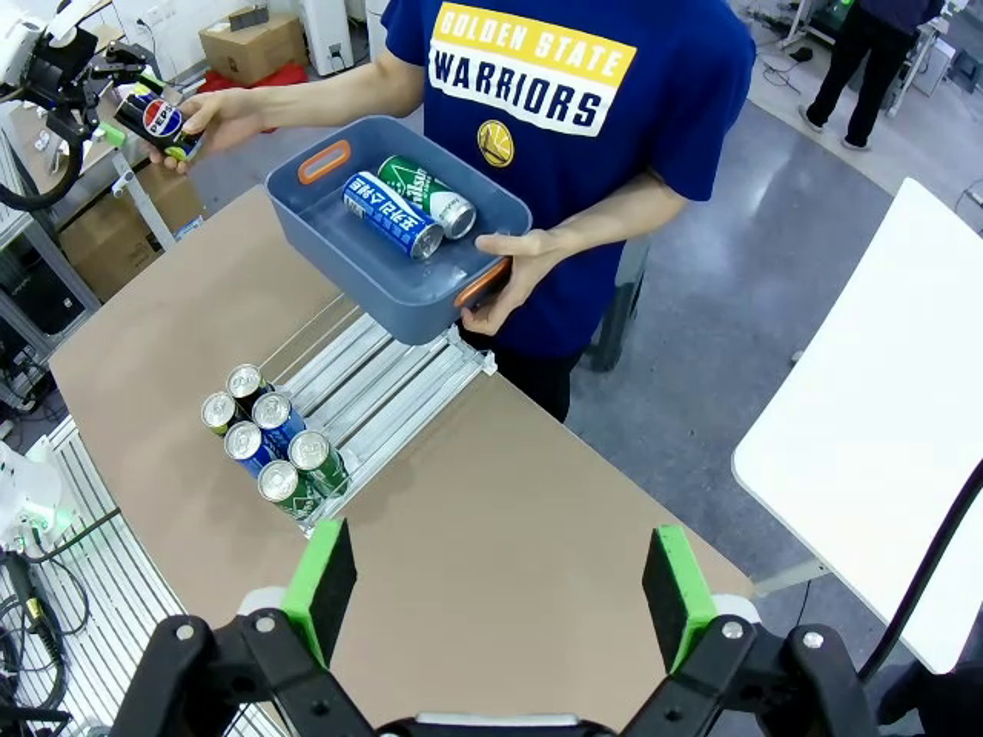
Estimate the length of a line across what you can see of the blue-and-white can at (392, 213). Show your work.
Real size ≈ 4.9 cm
Opposite edges: (379, 231), (404, 198)
Size in pixels = √((404 − 379)² + (231 − 198)²) = 41 px
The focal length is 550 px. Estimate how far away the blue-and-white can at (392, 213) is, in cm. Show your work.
Depth = focal length × real size ÷ size in pixels = 550 × 4.9 ÷ 41 = 65.7 cm
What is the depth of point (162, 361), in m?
0.86
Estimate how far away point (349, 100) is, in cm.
69.2
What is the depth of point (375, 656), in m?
0.66
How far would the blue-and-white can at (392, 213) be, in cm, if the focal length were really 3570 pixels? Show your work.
Depth = focal length × real size ÷ size in pixels = 3570 × 4.9 ÷ 41 = 426.7 cm
